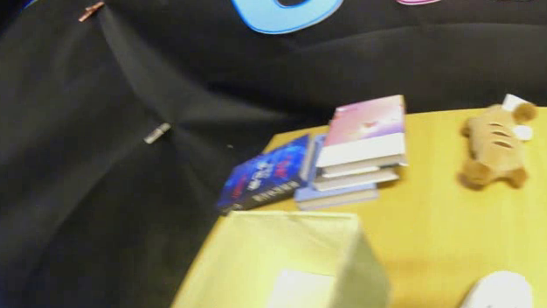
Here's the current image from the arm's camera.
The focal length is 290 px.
> Based on this photo, what's the distance between the pale storage box located at (287, 304) and the blue book located at (266, 178)?
0.325 m
> How far into the scene is the brown plush toy located at (495, 146), counting from the camera?
0.375 m
> How far is the pale storage box located at (287, 304) from me, looking through this camera?
0.392 m
> Find the distance between the wooden table located at (497, 234) and the camera.
0.297 m
> Please tell me the depth of the spot at (411, 40) as seen from the camera.
0.614 m
> How far are the brown plush toy located at (495, 146) and the wooden table located at (497, 234) from each other?
0.179 m
